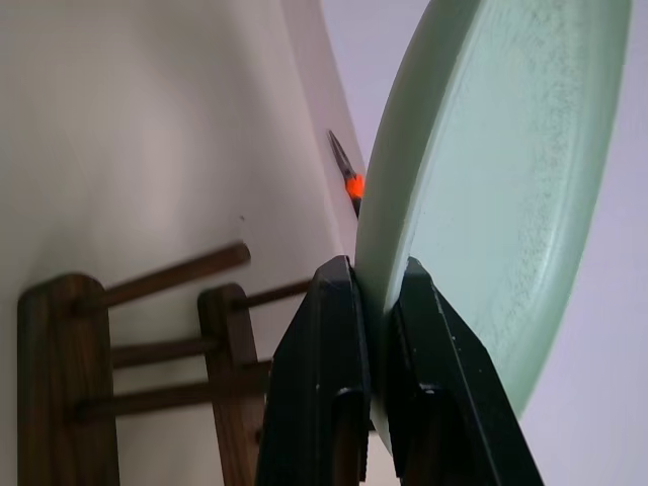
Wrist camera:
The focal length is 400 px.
Give the pixel coordinates of any pegs. If it isn't there, say 'missing'.

(171, 273)

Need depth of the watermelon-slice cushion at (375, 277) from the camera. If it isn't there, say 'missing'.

missing

Along the viewing direction, how far away is the surface at (505, 254)?

~17.6 centimeters

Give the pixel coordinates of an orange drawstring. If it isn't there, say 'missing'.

missing

distance from camera to the surface at (235, 415)?

~20.6 centimeters

